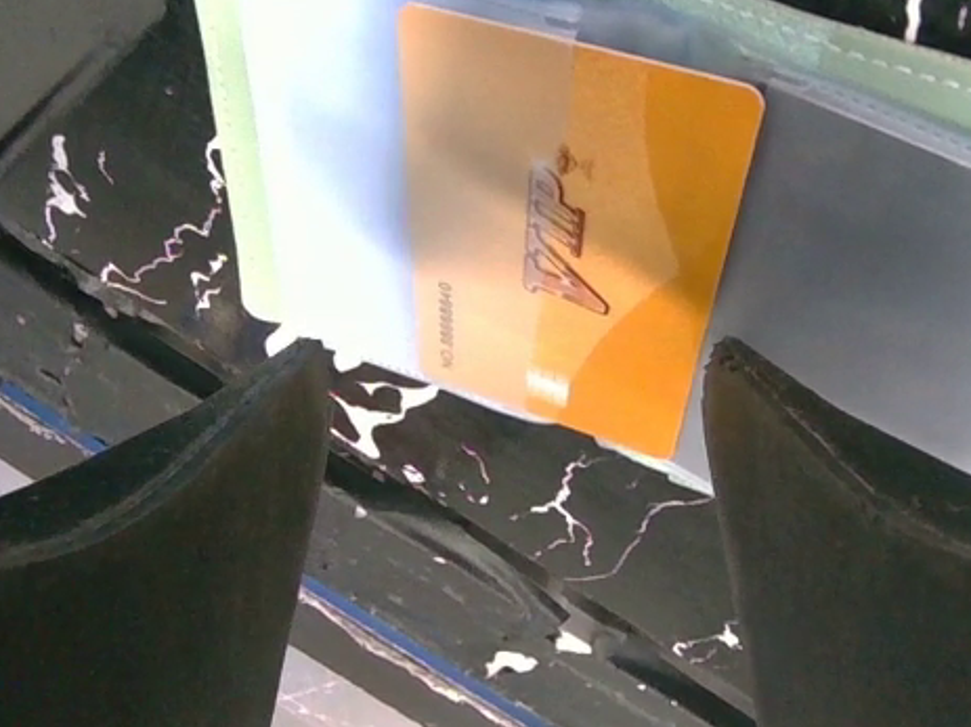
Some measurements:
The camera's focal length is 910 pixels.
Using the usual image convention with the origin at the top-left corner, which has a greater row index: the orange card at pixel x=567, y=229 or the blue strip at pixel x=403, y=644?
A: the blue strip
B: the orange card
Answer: A
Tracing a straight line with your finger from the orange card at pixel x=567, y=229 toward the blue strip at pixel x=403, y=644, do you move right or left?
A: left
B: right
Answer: A
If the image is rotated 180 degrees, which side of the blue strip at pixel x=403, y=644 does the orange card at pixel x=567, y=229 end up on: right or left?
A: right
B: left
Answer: B
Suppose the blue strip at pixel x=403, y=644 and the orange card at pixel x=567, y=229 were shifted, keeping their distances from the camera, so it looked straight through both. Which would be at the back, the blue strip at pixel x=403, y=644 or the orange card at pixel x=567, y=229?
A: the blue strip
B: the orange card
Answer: A
